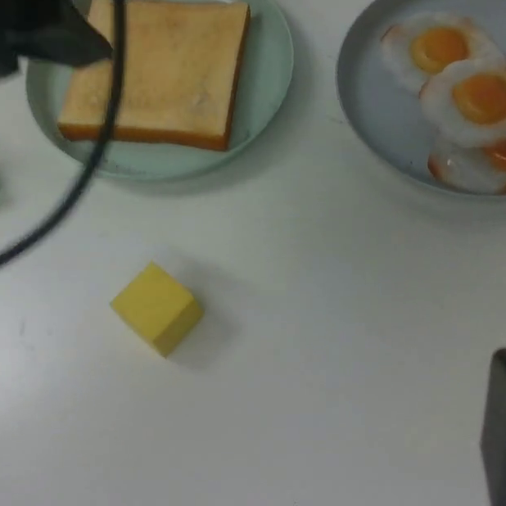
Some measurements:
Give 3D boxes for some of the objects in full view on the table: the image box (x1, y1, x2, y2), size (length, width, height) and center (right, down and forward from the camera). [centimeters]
- yellow cube: [111, 263, 203, 356], [3.6, 3.5, 3.5], [-5.4, 3.6, 43.4] cm

